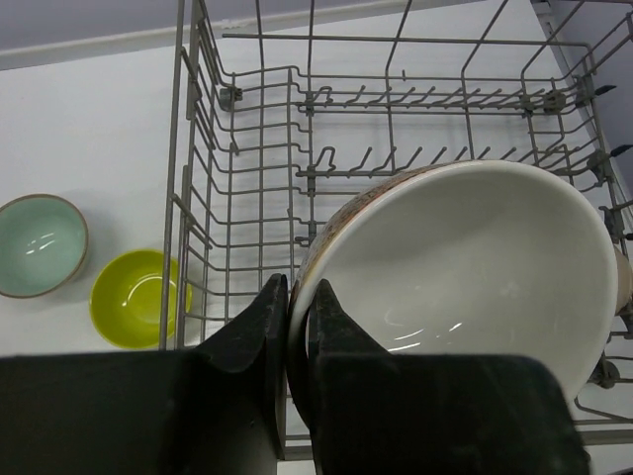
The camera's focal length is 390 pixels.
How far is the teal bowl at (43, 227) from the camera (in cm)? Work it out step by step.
True span ~ 11.6 cm
Edges: (44, 194), (44, 294)
Apparent span = 294 - 194 = 100 px
Distance = focal length * true span / apparent span = 390 * 11.6 / 100 = 45.2 cm
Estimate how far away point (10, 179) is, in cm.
50.9
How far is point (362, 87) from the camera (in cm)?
53.0
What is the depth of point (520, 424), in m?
0.031
